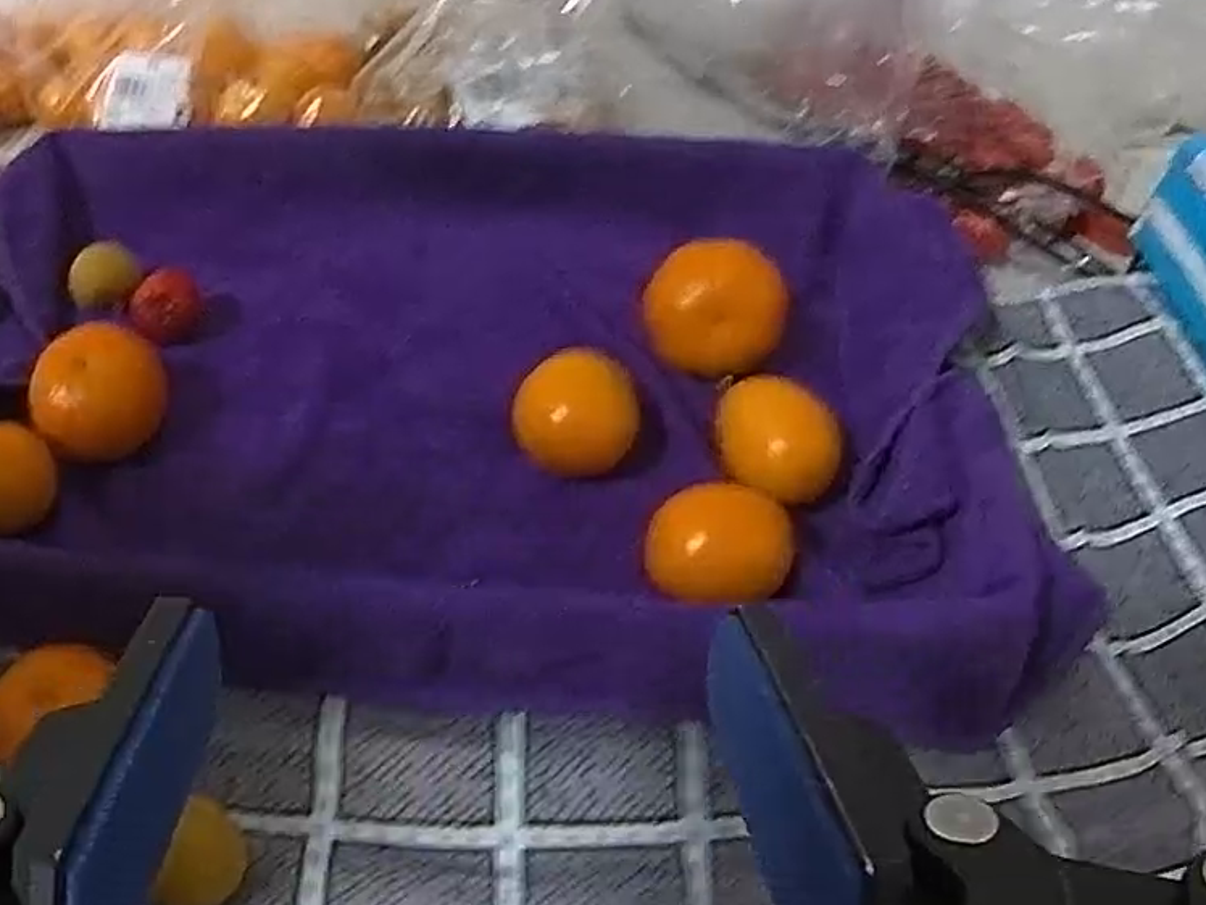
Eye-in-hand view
1. If I drag the small red fruit near (163, 307) straight away from the orange near (708, 307), which way does it move in the image, right or left?
left
2. Hit the purple towel near (332, 489) from its right side, as seen in the image: would it move toward the picture's middle?
no
3. Reading the objects left to right like words in a sentence, does the small red fruit near (163, 307) come after or before the orange near (708, 307)?
before
4. If someone accidentally deleted half the image and the part of the purple towel near (332, 489) survived, which half went, right or left?
right
